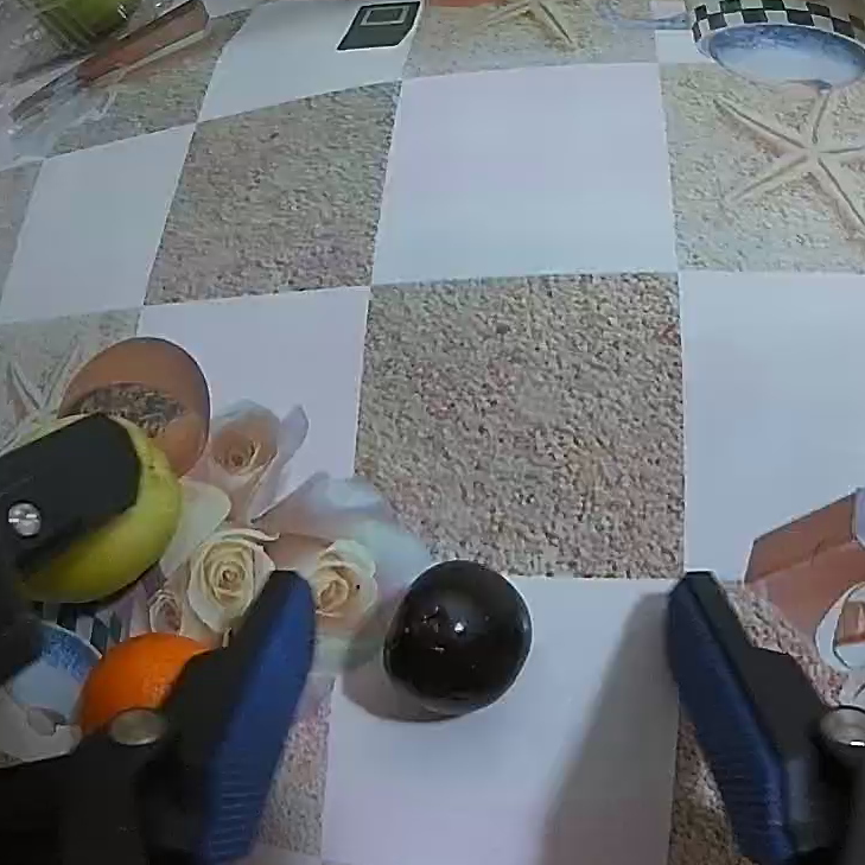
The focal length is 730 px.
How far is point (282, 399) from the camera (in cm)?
15.9
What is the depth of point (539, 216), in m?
0.16
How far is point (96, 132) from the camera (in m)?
0.21
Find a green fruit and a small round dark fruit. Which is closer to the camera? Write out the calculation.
Green fruit: pixel (128, 545), depth ≈ 13.8 cm
Small round dark fruit: pixel (458, 641), depth ≈ 11.2 cm
Depths: 11.2 < 13.8
Answer: small round dark fruit
